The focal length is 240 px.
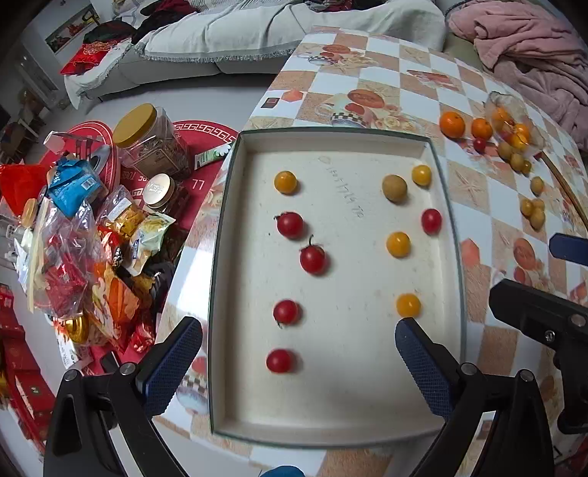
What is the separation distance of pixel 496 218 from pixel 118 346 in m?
0.643

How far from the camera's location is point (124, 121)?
34.9 cm

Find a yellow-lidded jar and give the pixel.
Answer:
[150, 139]

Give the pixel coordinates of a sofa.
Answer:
(257,31)

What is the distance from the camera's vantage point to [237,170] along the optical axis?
0.735ft

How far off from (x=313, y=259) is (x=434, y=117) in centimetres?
28.0

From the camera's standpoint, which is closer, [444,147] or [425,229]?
[425,229]

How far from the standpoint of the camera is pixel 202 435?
6.25 inches

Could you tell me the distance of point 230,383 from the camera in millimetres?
177

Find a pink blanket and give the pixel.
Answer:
[537,59]

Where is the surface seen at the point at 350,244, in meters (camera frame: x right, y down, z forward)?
(0.051, 0.005, 0.210)

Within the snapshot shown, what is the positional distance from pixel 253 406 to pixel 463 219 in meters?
0.285

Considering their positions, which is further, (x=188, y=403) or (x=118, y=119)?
(x=118, y=119)

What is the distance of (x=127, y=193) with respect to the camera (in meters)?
0.428

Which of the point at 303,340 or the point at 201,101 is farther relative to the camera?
the point at 201,101

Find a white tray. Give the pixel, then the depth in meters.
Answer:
(334, 414), 0.160 meters

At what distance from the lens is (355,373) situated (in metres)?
0.172

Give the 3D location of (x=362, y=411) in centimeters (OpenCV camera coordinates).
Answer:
(6.0, 15.0, 15.9)

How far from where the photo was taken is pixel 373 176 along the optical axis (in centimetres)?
23.3

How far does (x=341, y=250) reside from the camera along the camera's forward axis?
20.9 cm

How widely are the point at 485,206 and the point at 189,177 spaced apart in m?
0.557
